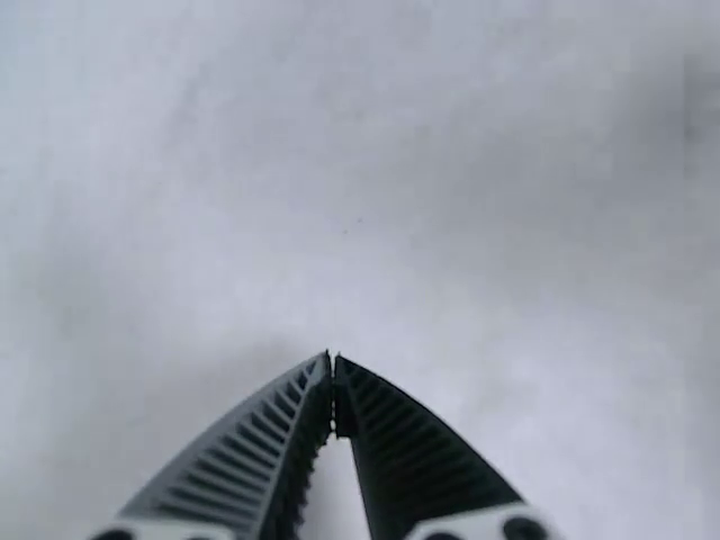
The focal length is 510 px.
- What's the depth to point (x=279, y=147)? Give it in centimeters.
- Around 15.0 cm.
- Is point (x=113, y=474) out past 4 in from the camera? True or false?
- True.
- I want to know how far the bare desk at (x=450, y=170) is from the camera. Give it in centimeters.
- Around 14.3 cm.
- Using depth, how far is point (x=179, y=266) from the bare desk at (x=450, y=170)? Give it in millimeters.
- Around 82 mm.
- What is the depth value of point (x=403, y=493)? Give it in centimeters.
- Around 9.0 cm.
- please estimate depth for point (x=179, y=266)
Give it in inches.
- Around 5.8 in.
